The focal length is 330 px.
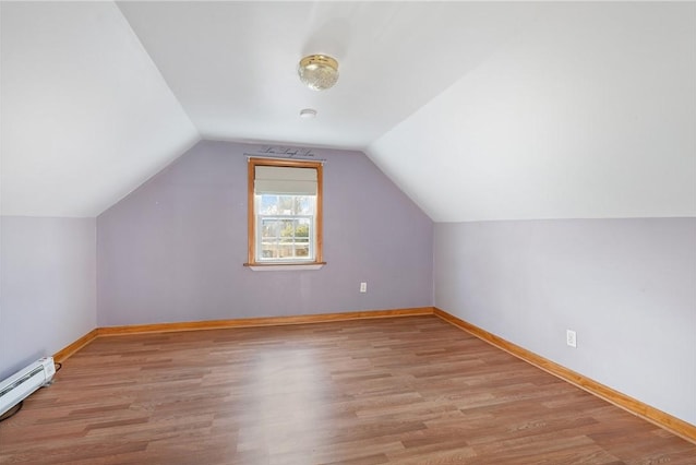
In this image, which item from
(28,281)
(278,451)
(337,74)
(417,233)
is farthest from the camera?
(417,233)

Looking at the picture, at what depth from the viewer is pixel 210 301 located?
12.4ft

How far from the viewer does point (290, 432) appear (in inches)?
74.1

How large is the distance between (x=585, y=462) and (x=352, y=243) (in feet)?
9.78

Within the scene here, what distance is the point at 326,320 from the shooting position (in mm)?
4099

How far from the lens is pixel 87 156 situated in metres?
2.33

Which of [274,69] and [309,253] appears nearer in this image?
[274,69]

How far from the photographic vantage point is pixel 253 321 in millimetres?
3900

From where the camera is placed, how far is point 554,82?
1.75m

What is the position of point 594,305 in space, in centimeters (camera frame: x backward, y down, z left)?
(-238, 52, -177)

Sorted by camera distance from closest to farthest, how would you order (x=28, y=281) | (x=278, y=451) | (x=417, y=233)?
(x=278, y=451), (x=28, y=281), (x=417, y=233)

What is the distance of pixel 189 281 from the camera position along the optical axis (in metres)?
3.71

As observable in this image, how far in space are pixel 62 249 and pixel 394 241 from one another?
11.3ft

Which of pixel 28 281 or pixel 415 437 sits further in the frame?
pixel 28 281

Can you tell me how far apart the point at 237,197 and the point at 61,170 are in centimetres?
173

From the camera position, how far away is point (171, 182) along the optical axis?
12.0ft

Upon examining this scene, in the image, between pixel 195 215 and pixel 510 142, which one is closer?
pixel 510 142

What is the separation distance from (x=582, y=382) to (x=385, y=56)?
2.65 meters

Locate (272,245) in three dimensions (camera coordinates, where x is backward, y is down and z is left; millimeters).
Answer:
(-4058, 154, 931)

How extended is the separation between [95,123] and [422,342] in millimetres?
3226

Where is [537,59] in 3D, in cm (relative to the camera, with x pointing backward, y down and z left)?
(-171, -89, -97)

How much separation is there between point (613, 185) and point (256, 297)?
3.46m

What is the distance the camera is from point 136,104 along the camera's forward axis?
2.23m
